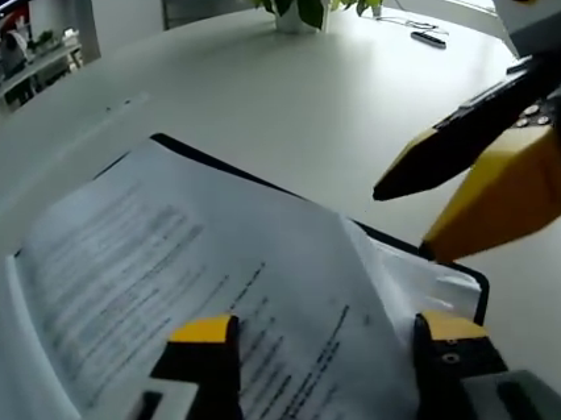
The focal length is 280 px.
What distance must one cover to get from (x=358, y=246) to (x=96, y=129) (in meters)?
0.354

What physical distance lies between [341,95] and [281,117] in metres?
0.092

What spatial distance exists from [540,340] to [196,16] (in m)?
3.440

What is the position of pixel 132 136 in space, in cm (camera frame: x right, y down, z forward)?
(-17.2, -7.9, 27.7)

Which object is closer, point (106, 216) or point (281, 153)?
point (106, 216)

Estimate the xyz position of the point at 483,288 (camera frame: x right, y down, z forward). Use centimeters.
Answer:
(12.1, 5.1, 13.1)

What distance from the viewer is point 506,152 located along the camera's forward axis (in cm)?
5.5

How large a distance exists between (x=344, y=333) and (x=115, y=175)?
222mm

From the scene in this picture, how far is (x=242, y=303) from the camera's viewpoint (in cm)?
13.5

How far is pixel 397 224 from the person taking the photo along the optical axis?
0.566 ft

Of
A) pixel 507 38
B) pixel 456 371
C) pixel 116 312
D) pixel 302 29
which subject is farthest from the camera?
pixel 507 38

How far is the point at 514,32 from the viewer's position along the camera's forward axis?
0.288 feet

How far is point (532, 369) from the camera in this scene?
89 millimetres

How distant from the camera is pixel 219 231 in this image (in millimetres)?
170

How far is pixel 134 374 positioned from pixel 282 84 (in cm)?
34.5

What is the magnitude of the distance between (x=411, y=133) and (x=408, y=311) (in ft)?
0.633

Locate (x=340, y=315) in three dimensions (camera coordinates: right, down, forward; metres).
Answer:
(0.027, 0.051, 0.124)

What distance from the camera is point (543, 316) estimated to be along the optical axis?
10.7cm

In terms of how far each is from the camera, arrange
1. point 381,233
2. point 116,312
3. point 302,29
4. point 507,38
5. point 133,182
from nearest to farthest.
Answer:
point 116,312, point 381,233, point 133,182, point 302,29, point 507,38

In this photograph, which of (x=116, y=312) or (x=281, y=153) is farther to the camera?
(x=281, y=153)

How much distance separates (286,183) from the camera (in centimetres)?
20.6

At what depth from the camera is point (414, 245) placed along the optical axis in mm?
160

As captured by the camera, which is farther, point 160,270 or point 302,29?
point 302,29
